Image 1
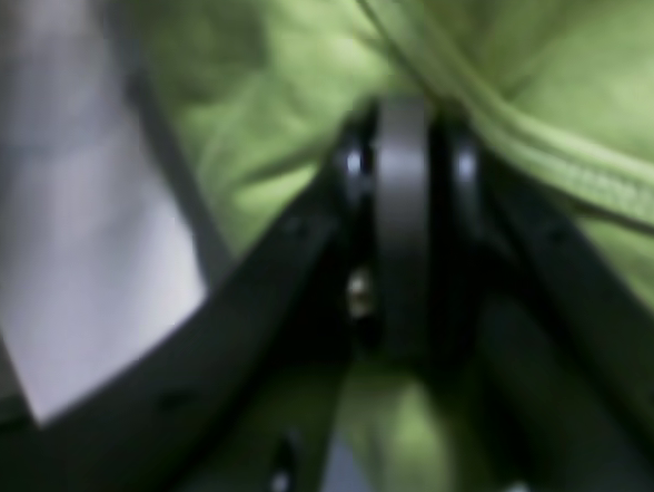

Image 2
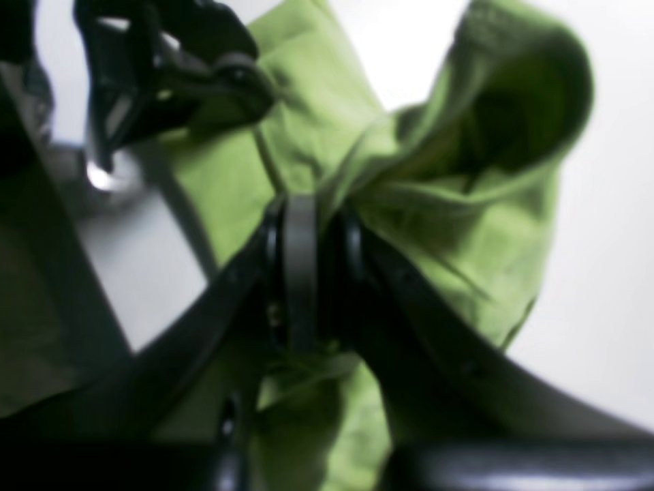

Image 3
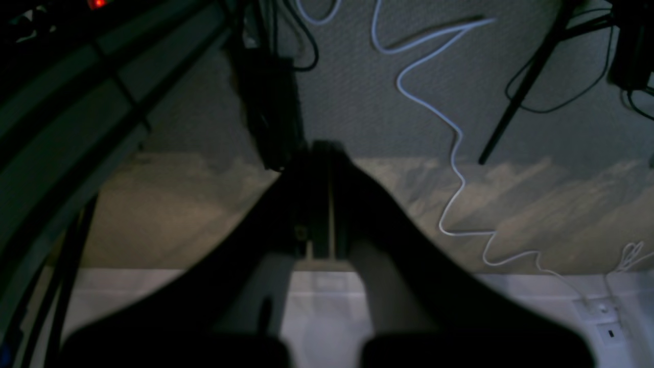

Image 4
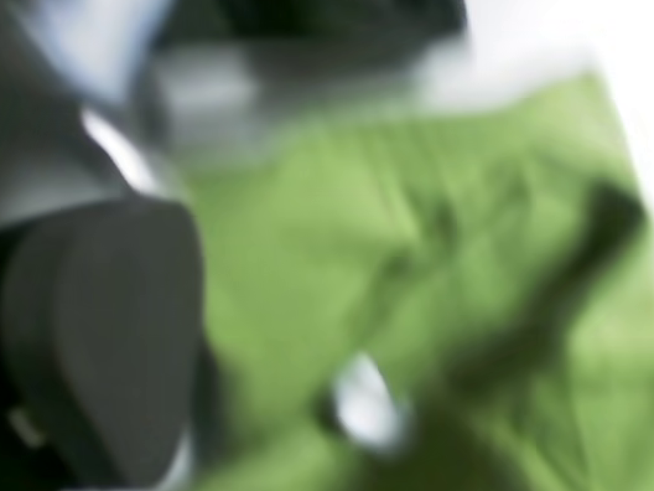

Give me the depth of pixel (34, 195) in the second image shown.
About 85.7 cm.
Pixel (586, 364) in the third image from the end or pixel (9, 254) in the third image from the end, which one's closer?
Looks like pixel (586, 364) in the third image from the end.
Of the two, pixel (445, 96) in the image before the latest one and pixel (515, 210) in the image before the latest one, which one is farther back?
It's pixel (515, 210) in the image before the latest one.
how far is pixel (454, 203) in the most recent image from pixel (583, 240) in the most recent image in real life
Approximately 4.0 cm.
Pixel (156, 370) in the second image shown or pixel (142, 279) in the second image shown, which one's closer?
That would be pixel (156, 370) in the second image shown.
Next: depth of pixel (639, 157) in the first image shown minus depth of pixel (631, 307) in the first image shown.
Estimated 4.4 cm.
